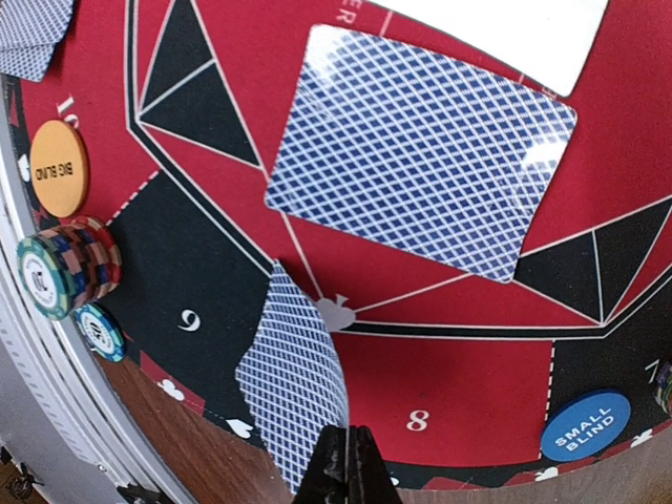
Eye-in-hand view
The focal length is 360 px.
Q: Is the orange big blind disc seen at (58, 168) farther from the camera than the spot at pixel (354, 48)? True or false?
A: true
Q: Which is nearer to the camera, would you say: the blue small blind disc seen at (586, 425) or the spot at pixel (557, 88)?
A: the spot at pixel (557, 88)
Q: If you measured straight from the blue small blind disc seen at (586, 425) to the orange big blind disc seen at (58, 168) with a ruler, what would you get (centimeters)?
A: 27.8 cm
